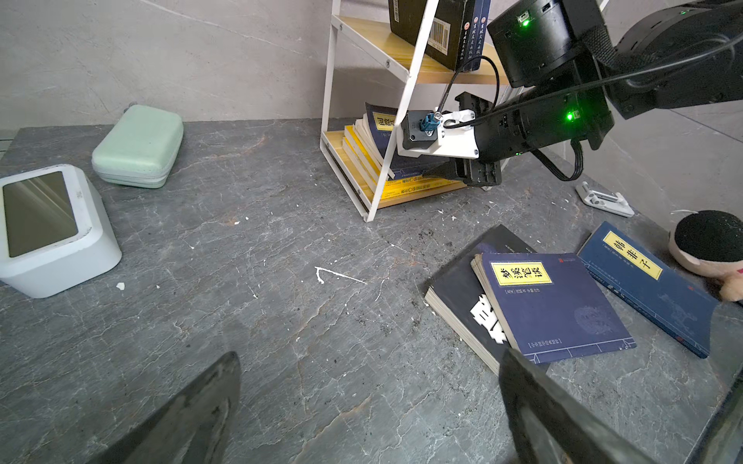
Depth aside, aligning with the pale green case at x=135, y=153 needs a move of 307 mm left and 8 mm up.
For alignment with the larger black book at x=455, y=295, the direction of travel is right.
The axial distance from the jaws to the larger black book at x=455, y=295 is 191 mm.
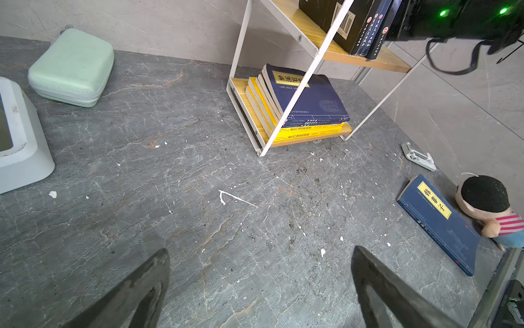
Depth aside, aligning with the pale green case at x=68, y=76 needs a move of 286 mm left and 63 mm up.
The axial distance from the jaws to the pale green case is 237 mm.
